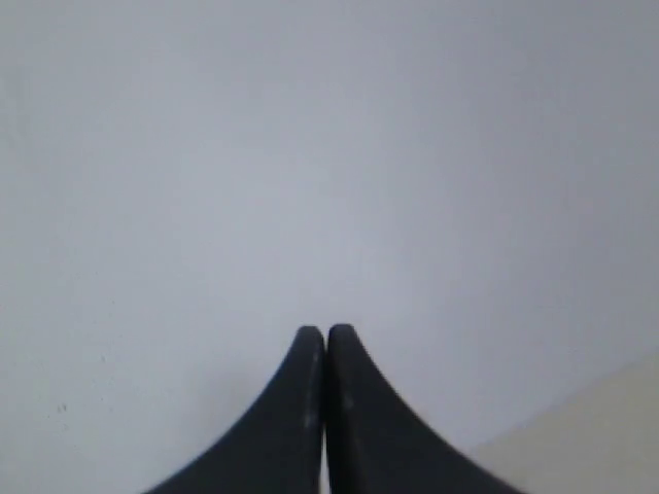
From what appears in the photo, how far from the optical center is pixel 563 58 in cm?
60.0

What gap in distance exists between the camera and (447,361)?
66.0 cm

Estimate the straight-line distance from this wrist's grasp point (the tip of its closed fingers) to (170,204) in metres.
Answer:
0.530

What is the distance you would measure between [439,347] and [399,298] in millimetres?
81

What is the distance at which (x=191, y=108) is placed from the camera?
608mm

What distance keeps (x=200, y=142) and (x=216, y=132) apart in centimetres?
2.3

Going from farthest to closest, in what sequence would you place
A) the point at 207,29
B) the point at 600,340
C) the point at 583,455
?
the point at 600,340
the point at 207,29
the point at 583,455

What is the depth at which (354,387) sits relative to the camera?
0.287ft

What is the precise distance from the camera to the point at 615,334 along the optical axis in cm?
63.1

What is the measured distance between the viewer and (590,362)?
0.638 m

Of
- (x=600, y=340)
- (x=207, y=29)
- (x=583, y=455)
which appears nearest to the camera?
(x=583, y=455)

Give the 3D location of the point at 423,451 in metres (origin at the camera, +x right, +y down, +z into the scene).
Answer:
(0.013, 0.031, 0.069)

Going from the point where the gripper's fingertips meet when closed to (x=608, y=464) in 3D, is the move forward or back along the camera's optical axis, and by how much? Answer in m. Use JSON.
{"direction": "forward", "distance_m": 0.382}

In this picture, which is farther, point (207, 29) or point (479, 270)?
point (479, 270)

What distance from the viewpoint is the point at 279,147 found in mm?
626

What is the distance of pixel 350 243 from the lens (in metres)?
0.658

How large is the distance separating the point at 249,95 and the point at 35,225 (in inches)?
12.44

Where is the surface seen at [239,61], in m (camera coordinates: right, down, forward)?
(-0.105, -0.194, 0.602)

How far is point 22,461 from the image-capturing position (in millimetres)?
681

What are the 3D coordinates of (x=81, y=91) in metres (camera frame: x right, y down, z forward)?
(-0.296, -0.162, 0.616)

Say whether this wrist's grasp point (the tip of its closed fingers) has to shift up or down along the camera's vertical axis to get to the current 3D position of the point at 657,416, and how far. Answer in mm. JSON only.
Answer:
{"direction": "down", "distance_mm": 164}

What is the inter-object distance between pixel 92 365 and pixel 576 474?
1.854ft

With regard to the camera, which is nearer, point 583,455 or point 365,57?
point 583,455

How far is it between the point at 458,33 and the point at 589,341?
409 mm

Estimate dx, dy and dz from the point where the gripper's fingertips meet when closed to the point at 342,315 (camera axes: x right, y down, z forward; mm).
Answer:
(19, 87, 551)

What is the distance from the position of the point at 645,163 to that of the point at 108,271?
2.158ft

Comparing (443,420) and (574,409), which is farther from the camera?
(443,420)
